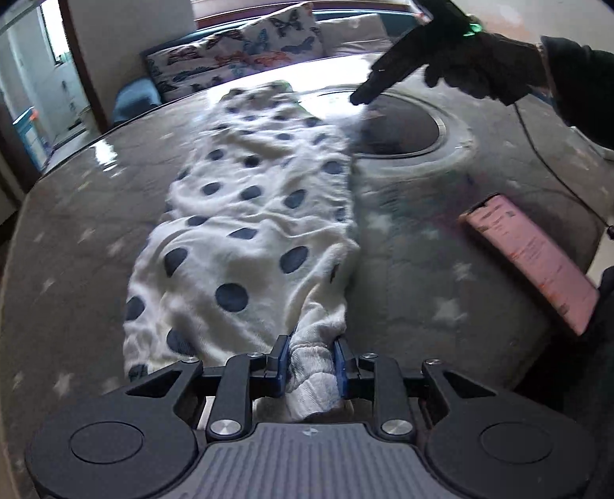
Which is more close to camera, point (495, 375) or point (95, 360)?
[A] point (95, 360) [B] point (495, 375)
[B]
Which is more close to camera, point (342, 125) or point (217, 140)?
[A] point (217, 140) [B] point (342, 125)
[A]
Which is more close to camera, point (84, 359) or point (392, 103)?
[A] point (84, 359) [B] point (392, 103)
[A]
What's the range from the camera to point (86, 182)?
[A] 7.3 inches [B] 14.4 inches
[B]
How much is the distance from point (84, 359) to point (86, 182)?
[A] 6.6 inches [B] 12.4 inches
[B]
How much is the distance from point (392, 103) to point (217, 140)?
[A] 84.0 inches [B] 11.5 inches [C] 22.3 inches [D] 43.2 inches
[B]
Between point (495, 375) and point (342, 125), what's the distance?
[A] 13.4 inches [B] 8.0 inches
[A]
